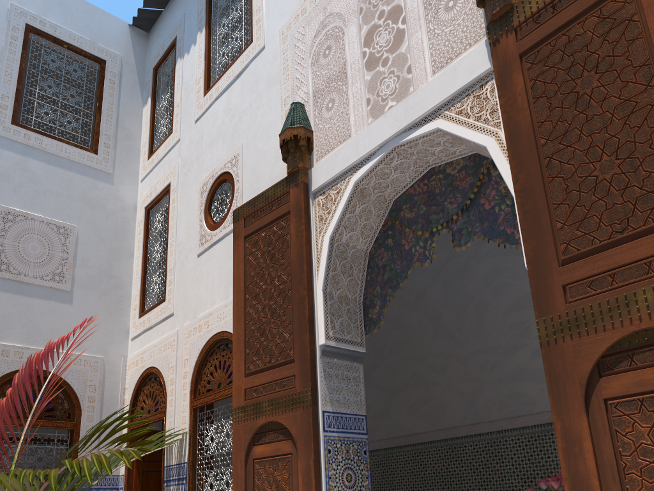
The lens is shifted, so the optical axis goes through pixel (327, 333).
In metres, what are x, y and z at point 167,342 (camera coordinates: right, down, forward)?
(-1.10, 0.06, 3.84)

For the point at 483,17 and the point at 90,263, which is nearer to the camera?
the point at 483,17

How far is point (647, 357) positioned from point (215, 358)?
2.41 m

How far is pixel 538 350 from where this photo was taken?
4240 mm

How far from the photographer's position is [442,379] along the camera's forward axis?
4.88m

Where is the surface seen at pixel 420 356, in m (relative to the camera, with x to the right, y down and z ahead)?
(0.86, 0.21, 5.12)

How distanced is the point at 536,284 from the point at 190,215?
2.80 metres

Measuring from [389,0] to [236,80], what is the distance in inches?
56.1

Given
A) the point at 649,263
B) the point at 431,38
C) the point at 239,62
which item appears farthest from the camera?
the point at 239,62

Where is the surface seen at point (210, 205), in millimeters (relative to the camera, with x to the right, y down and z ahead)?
(-776, -854, 3725)

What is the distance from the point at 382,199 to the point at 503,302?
222cm

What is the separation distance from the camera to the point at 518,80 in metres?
1.89

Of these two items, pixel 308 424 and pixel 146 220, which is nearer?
pixel 308 424

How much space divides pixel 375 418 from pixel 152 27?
4338mm

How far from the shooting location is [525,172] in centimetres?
181

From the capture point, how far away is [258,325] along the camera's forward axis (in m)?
2.83

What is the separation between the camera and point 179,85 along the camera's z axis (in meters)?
4.46

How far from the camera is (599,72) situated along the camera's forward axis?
5.50 ft

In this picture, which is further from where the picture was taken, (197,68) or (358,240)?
(197,68)

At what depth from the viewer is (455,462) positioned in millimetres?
4645

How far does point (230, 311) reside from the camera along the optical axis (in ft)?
10.7

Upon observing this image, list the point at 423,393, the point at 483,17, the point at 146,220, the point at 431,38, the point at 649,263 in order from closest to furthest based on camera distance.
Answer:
1. the point at 649,263
2. the point at 483,17
3. the point at 431,38
4. the point at 146,220
5. the point at 423,393

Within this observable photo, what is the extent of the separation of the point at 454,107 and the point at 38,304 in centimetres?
323
